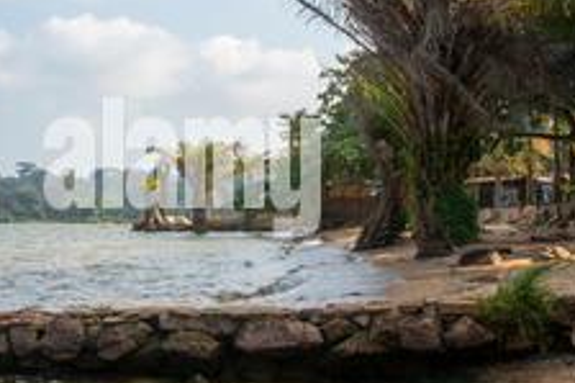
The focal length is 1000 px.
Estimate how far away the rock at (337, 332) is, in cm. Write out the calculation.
Edges: (324, 339), (356, 325)
Real span ≈ 26.9 cm
Span in pixels = √((356 − 324)² + (339 − 325)²) = 35 px
Depth = focal length × real span / span in pixels = 1000 × 26.9 / 35 = 768.6 cm
